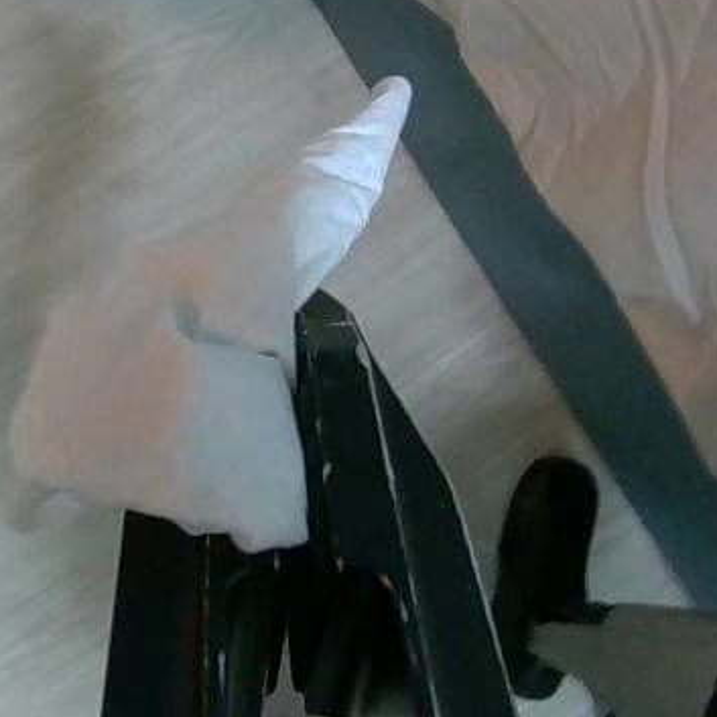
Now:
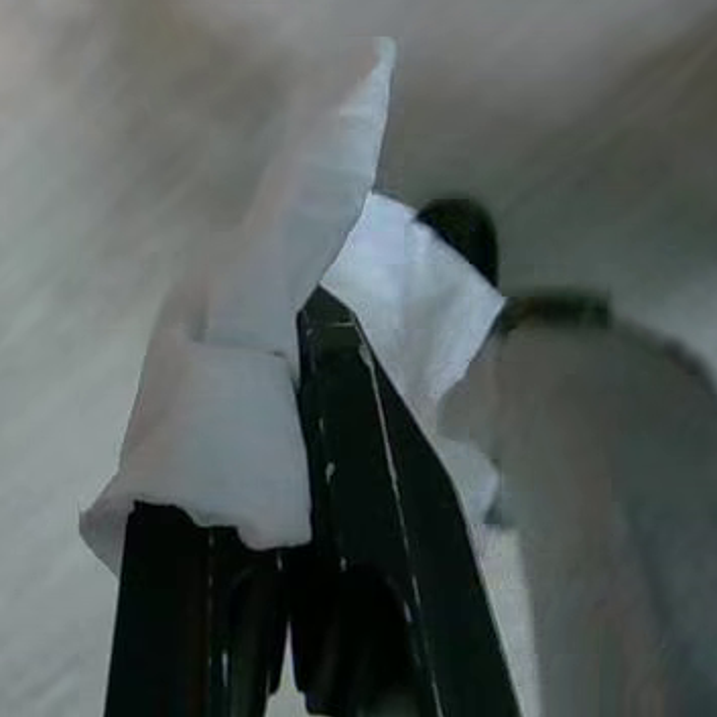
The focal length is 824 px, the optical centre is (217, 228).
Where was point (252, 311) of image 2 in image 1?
moved
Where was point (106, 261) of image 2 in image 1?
out of view
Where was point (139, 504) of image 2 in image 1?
on the gripper
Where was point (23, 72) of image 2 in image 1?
out of view
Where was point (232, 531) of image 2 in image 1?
on the gripper
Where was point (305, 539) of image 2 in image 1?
on the gripper
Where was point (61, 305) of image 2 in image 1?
out of view
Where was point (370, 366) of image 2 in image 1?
on the gripper
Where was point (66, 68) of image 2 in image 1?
out of view
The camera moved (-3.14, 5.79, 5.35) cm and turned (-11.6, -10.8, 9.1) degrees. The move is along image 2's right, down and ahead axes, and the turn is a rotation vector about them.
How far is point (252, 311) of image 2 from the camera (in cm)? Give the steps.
Same point in image 1: it moved, so can't triangulate
Depth by eye ≈ 8.0 cm
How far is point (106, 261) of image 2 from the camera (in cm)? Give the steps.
Same point in image 1: out of view, so can't triangulate
Depth by eye ≈ 66.3 cm
